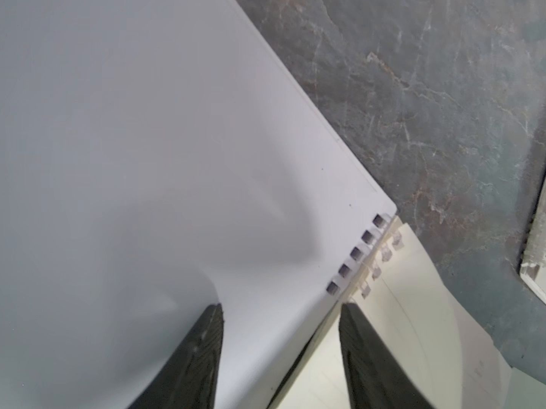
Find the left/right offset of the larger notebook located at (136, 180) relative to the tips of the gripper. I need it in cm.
Left by 4.5 cm
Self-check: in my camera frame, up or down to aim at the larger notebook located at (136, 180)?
Up
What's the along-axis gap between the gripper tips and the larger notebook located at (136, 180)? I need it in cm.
1.0 cm
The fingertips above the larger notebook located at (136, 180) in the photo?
No
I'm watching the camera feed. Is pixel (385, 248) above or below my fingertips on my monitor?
Above
